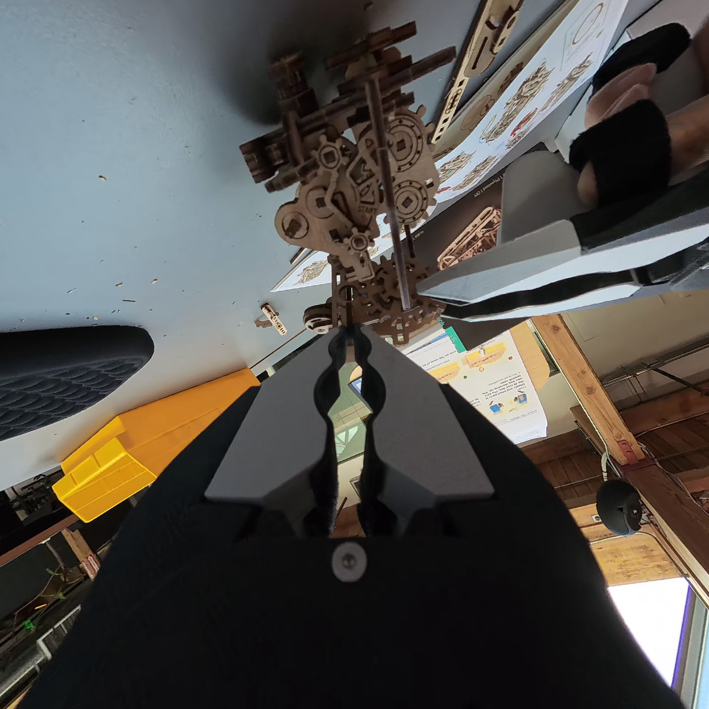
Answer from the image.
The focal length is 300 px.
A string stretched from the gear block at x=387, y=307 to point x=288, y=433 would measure 91 millimetres.
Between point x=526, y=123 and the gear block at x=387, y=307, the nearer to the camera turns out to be the gear block at x=387, y=307.
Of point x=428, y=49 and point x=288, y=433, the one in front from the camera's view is point x=288, y=433.
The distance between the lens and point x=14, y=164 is 84 millimetres.
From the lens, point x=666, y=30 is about 128 millimetres away.
